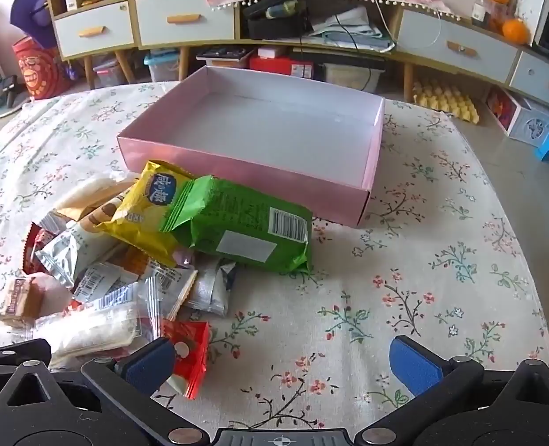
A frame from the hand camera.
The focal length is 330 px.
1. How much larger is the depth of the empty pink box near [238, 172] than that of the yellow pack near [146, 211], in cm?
~5.8 cm.
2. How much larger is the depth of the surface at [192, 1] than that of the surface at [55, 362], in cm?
~72.6 cm.
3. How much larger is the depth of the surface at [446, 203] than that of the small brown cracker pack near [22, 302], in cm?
~11.2 cm.
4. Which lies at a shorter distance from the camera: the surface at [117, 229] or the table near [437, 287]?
The surface at [117, 229].
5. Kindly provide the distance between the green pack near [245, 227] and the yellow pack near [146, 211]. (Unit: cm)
~7.2 cm.
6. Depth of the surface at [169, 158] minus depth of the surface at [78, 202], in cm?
~3.8 cm.
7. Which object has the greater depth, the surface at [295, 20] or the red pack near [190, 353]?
The surface at [295, 20].
